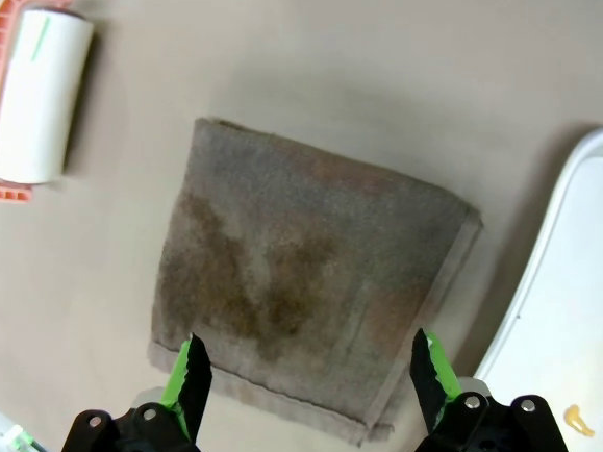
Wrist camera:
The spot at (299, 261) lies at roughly 20.9 cm from the camera.
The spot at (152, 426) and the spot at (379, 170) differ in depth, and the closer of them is the spot at (152, 426).
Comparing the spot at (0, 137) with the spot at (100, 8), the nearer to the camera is the spot at (0, 137).
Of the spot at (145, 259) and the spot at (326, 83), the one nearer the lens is the spot at (326, 83).
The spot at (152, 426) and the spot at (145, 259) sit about 18.0 cm from each other.
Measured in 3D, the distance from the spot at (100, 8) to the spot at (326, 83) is 18.3 cm.
